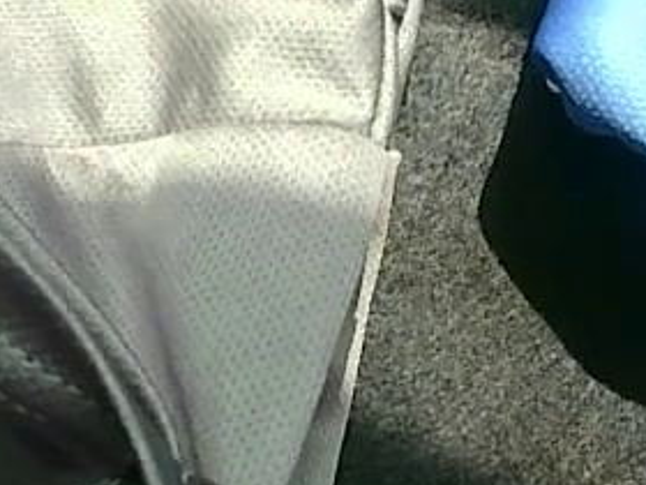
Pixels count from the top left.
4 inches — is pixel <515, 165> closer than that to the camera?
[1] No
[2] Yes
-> [1]
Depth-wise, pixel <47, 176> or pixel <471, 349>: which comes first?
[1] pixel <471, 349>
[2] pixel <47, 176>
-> [2]
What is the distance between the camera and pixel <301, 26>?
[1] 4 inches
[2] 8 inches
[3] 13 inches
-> [2]
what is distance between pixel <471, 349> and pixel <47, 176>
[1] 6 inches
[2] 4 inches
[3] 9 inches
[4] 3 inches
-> [2]
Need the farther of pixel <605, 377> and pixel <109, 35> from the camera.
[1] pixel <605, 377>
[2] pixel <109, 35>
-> [1]
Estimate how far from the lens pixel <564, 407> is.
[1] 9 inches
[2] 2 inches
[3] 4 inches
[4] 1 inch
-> [1]
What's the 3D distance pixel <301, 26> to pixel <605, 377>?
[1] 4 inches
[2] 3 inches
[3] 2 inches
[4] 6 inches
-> [1]
